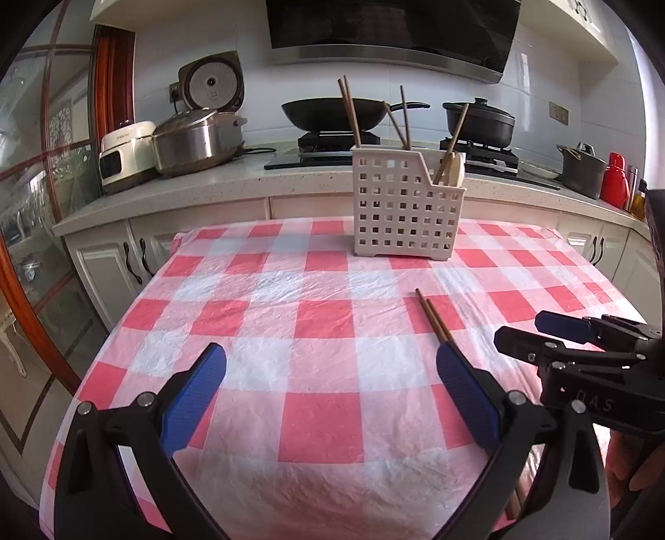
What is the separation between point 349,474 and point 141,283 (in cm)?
71.2

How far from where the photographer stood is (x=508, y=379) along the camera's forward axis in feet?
0.56

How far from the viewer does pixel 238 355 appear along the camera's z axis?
0.21 metres

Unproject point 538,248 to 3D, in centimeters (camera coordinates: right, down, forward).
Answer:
(40.1, -4.8, 37.6)

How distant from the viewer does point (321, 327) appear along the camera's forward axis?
0.800ft

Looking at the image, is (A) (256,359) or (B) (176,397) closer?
(B) (176,397)

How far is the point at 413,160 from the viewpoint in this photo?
10.80 inches

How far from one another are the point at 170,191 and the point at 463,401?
0.57m

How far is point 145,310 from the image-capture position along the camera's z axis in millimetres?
265

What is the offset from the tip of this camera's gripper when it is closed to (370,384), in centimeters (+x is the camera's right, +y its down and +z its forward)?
(3.0, 5.2, 5.6)

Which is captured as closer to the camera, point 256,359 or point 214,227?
point 256,359

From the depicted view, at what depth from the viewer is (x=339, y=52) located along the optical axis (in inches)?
26.06

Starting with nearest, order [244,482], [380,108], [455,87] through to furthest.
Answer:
[244,482]
[380,108]
[455,87]

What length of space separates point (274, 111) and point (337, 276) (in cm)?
86.8

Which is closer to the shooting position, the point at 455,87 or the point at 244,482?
the point at 244,482

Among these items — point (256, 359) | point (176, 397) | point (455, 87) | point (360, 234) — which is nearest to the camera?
point (176, 397)

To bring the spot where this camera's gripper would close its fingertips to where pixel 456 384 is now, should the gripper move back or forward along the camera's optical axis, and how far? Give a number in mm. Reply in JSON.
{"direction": "back", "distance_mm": 40}

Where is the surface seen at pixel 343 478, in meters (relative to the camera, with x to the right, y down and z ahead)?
(0.007, 0.128, 0.123)

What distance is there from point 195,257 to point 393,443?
1.255 ft

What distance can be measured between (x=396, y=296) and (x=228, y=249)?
27.5 centimetres

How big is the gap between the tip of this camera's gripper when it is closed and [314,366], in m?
0.09

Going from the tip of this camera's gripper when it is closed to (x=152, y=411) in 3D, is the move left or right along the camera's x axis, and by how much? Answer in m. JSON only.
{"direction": "left", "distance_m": 0.058}

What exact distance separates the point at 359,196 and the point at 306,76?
0.82 metres

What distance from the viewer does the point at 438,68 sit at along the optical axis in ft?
2.31

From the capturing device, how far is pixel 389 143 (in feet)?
2.98

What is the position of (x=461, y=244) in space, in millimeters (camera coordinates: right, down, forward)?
(216, -47, 386)

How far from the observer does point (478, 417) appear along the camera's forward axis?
0.07m
